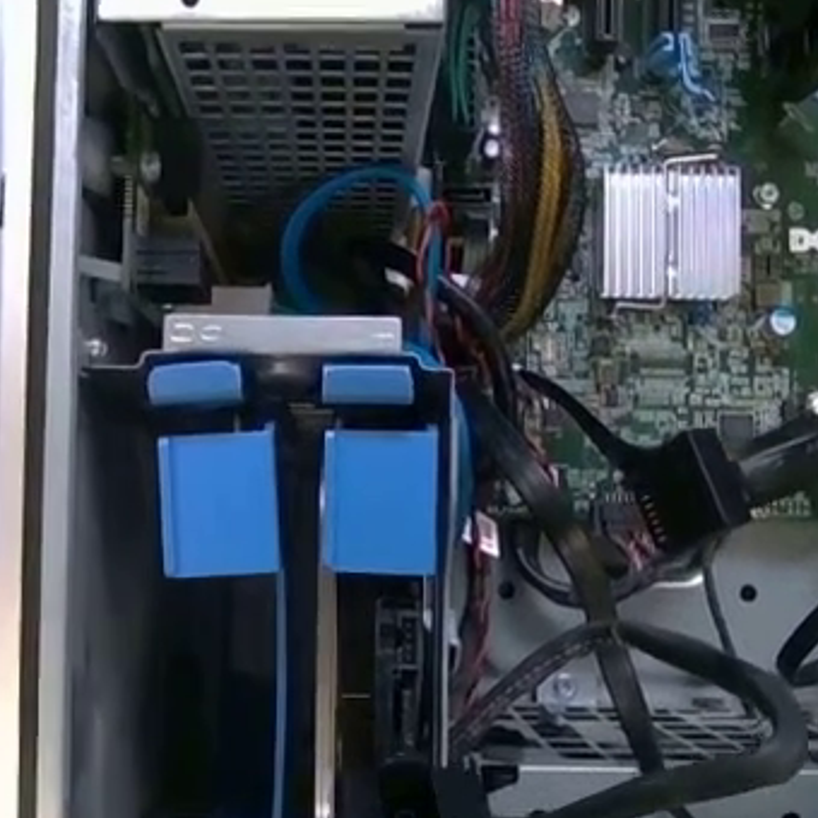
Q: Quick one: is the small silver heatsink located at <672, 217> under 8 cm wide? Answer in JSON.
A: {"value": true}
